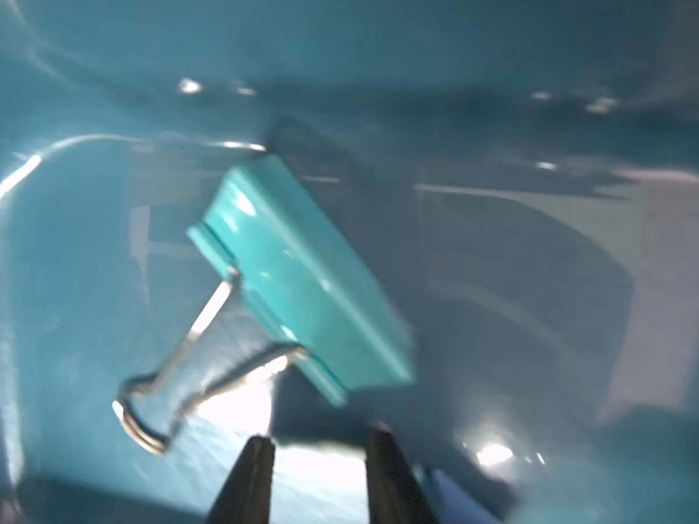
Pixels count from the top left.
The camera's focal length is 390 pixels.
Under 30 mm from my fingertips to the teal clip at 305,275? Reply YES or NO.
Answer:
NO
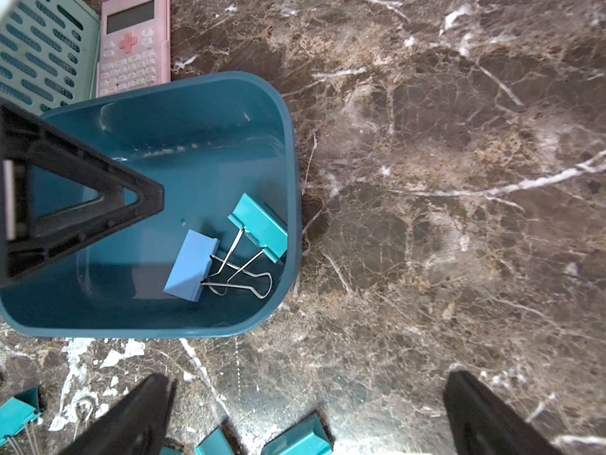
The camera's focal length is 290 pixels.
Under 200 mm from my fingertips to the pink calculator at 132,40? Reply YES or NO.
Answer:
NO
